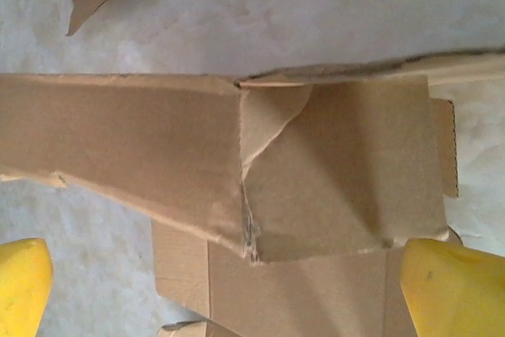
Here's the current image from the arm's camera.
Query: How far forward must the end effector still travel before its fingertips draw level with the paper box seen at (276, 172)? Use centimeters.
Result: about 2 centimeters
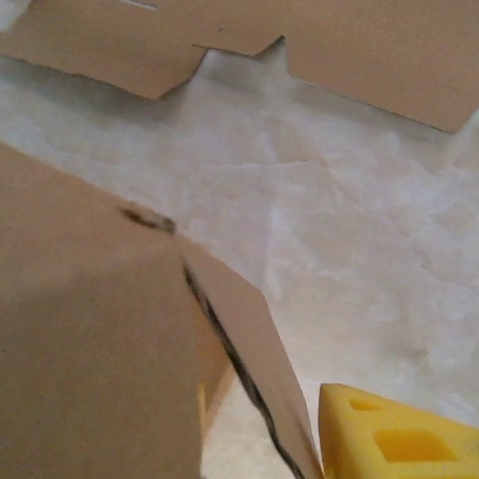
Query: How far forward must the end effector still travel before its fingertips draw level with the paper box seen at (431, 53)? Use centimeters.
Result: about 27 centimeters
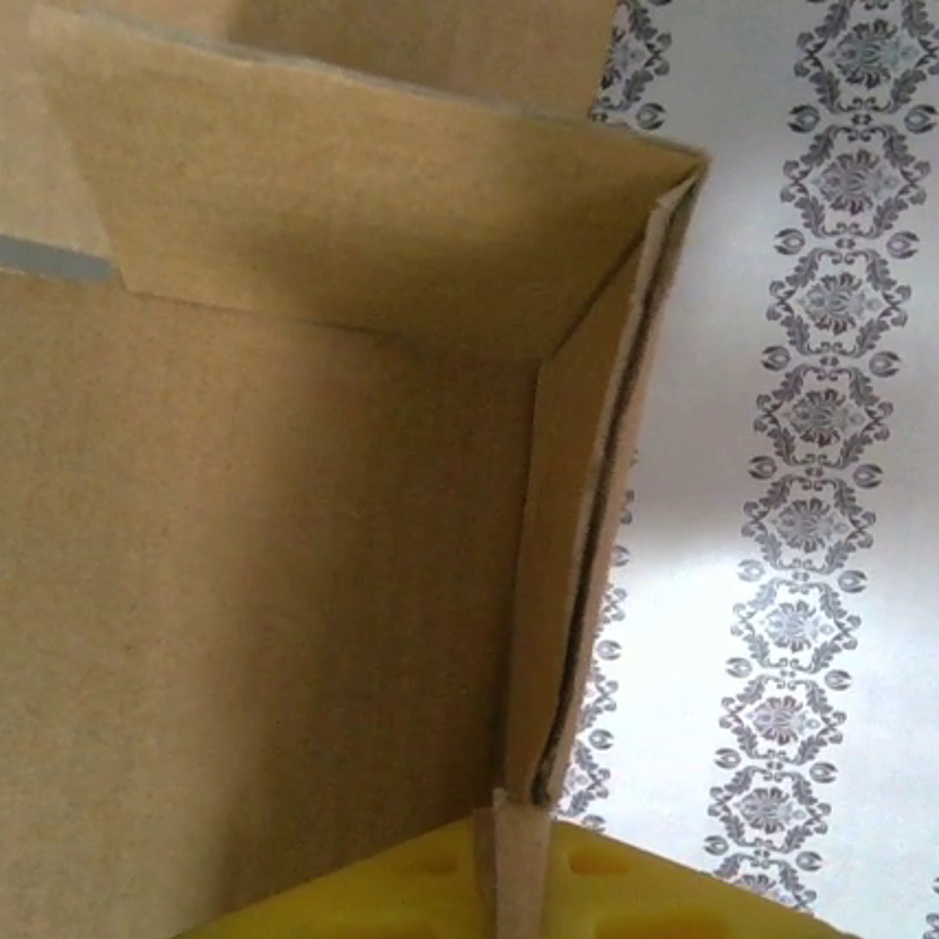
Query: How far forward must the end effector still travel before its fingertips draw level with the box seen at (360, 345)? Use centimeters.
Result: about 3 centimeters
